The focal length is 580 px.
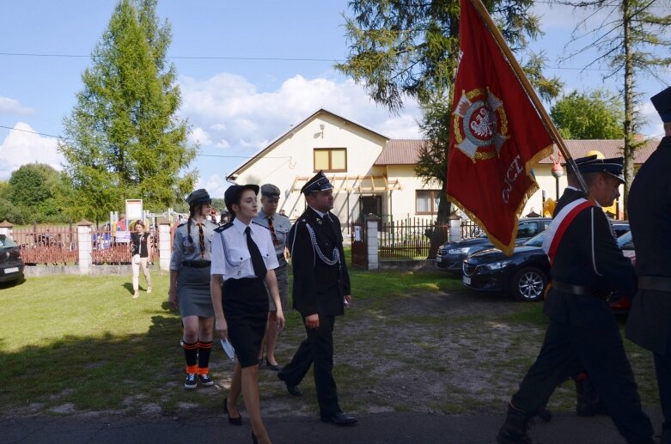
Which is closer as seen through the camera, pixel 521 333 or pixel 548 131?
pixel 548 131

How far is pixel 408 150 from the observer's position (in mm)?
36812

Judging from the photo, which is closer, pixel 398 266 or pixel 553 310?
pixel 553 310

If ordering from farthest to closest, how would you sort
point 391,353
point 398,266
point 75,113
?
point 75,113 > point 398,266 > point 391,353

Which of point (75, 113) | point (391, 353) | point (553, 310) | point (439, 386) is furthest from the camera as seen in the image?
point (75, 113)

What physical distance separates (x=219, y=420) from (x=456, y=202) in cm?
278

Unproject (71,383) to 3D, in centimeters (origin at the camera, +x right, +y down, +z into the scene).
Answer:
(-288, 177, 637)

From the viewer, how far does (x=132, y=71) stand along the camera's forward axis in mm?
30672

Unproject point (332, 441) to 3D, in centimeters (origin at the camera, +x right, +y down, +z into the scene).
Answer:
(-3, 170, 451)

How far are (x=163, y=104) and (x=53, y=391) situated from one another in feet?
89.9

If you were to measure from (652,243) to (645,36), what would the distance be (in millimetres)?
12767

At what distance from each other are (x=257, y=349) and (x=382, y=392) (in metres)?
1.86

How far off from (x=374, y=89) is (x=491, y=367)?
1378 cm

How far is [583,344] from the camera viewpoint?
390cm

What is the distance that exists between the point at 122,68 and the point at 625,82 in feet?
82.2

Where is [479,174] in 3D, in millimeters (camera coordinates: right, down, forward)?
(1171, -384, 4730)

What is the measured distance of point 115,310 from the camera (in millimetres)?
11438

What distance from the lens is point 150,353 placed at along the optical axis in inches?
303

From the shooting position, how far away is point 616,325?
12.8 feet

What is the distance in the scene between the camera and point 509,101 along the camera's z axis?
4.53 metres

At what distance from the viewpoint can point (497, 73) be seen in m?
4.57

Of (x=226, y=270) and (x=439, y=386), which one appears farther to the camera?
(x=439, y=386)

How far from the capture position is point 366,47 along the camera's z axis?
18391mm
